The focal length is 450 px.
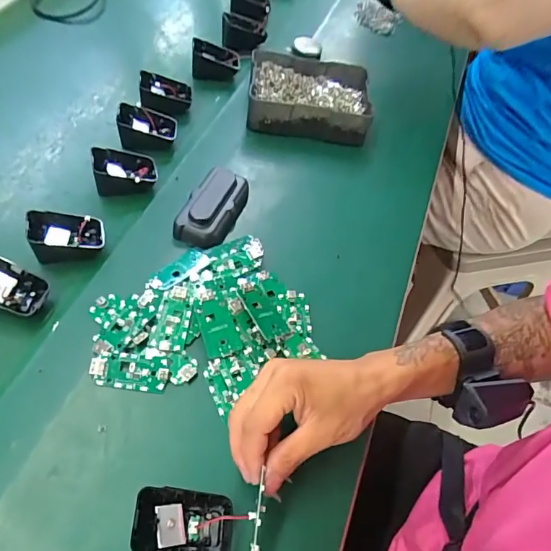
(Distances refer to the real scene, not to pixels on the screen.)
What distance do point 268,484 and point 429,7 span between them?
601 millimetres

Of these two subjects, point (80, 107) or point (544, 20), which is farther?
point (544, 20)

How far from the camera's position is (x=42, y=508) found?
307 mm

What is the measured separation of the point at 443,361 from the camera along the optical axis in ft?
1.175

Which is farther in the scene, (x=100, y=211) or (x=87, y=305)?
(x=100, y=211)

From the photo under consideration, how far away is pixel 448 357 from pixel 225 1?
978 mm

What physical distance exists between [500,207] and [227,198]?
52.3cm

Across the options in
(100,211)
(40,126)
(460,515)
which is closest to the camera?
(460,515)

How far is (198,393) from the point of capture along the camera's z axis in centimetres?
38.3

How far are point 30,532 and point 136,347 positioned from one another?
0.159m

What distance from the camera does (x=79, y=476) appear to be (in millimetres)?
323

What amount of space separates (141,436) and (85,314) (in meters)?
0.131

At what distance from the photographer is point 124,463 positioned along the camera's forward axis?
33.6 cm

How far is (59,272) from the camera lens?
45.2cm

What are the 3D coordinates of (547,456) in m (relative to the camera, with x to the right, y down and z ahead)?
(0.187, 0.125, 0.306)

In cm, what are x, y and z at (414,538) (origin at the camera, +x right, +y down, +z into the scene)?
(14.1, 26.8, 43.8)

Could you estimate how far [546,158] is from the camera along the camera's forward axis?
0.767 metres

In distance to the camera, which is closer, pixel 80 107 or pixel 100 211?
pixel 100 211

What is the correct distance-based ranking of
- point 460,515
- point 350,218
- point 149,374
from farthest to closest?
point 350,218 → point 460,515 → point 149,374

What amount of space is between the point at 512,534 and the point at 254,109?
0.525 meters

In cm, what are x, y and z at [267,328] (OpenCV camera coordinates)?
(-0.8, 5.0, 41.1)

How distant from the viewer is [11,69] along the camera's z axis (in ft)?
2.287

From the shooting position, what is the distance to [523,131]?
764 millimetres
